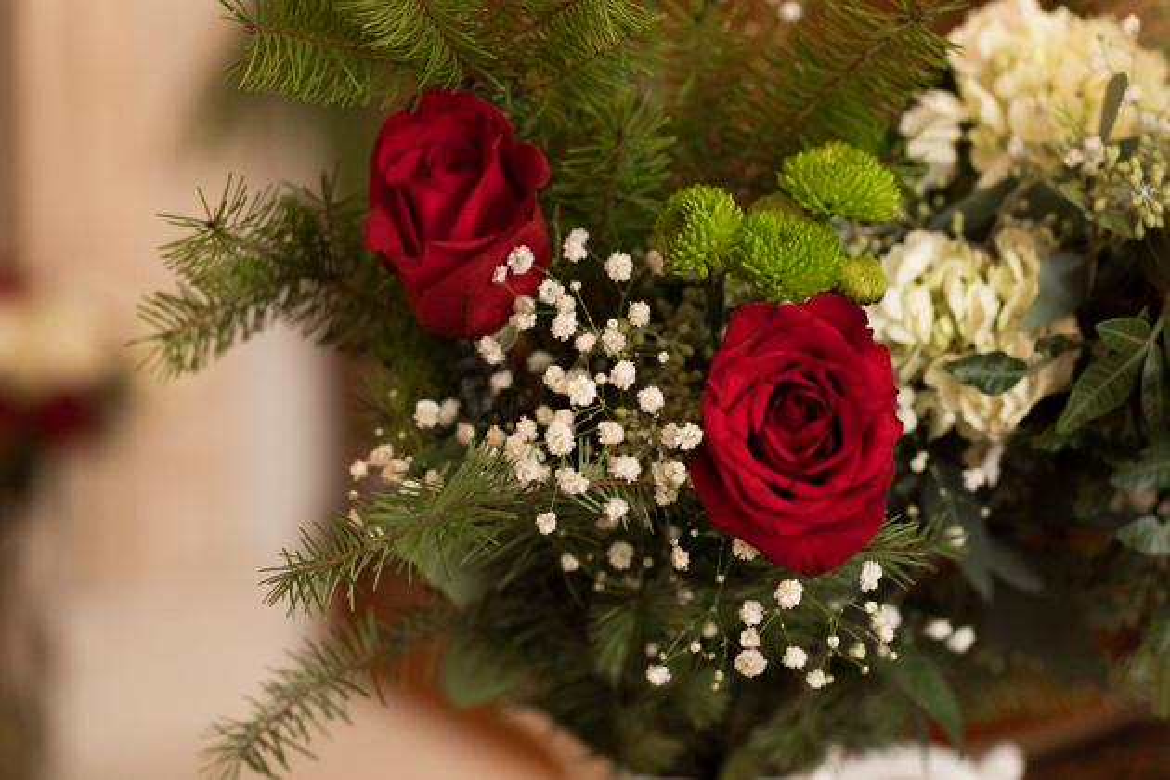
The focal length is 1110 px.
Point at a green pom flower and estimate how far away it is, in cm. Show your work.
Location: (842, 182)
Opposite edges: (784, 168), (899, 197)
Span in pixels = √((899 - 784)² + (197 - 168)²) = 119 px
Actual span ≈ 3.1 cm
Depth = focal length · actual span / span in pixels = 1110 · 3.1 / 119 = 28.9 cm
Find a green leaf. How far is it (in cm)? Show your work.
Location: (970, 522)
Opposite edges: (936, 467), (990, 598)
Span in pixels = √((990 - 936)² + (598 - 467)²) = 142 px
Actual span ≈ 4.5 cm
Depth = focal length · actual span / span in pixels = 1110 · 4.5 / 142 = 35.2 cm
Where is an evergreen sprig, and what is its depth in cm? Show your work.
Location: (277, 279)
Opposite edges: (143, 301), (396, 279)
Span in pixels = √((396 - 143)² + (301 - 279)²) = 254 px
Actual span ≈ 8.0 cm
Depth = focal length · actual span / span in pixels = 1110 · 8.0 / 254 = 35.0 cm
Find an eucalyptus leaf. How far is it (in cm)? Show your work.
Location: (925, 689)
Opposite edges: (897, 649), (961, 751)
Span in pixels = √((961 - 897)² + (751 - 649)²) = 120 px
Actual span ≈ 3.9 cm
Depth = focal length · actual span / span in pixels = 1110 · 3.9 / 120 = 36.1 cm
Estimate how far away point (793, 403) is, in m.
0.275
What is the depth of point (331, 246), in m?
0.354
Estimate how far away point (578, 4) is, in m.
0.291
